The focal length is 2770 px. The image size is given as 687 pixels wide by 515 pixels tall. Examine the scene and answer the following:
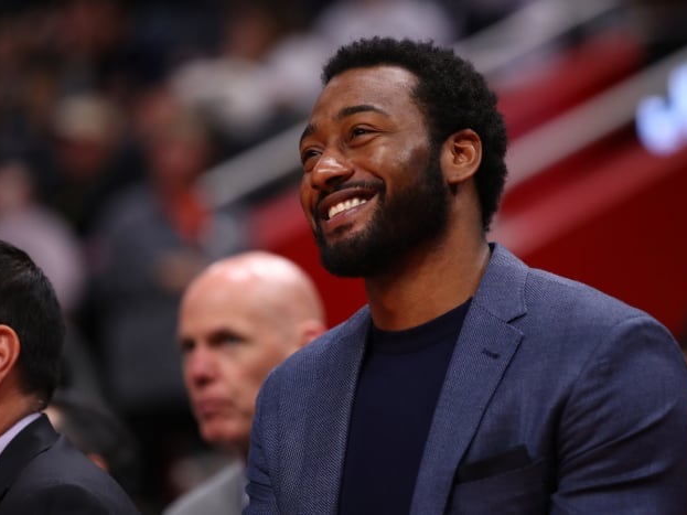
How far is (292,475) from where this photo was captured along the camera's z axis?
4.93 metres

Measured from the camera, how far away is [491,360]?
4.58 meters

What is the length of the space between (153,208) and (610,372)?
8.54 m

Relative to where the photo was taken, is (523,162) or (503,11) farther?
(503,11)

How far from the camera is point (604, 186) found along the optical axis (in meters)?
12.9

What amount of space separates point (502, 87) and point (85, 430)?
8.02m

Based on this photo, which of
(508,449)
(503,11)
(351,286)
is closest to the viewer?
(508,449)

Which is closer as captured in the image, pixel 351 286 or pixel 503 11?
pixel 351 286

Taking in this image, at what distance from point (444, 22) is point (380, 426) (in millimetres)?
11348

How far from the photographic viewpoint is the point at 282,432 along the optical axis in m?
5.09

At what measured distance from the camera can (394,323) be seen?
4.96m

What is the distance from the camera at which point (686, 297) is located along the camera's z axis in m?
12.4

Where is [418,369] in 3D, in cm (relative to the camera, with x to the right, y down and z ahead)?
(13, 20, 484)

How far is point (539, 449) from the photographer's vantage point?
4365mm

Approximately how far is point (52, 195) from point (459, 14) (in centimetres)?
295

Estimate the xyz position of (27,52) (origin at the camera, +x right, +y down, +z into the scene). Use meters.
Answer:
(-2.02, -1.31, 17.68)

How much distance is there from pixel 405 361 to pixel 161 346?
23.5 feet

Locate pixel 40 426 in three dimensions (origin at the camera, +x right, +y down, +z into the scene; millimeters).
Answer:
(-575, 320, 5239)

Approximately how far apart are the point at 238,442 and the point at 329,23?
9.37 metres

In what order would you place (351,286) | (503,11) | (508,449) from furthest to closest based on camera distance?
1. (503,11)
2. (351,286)
3. (508,449)

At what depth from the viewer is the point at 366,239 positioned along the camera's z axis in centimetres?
477

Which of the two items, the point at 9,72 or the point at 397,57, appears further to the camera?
the point at 9,72

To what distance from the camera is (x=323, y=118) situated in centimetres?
499
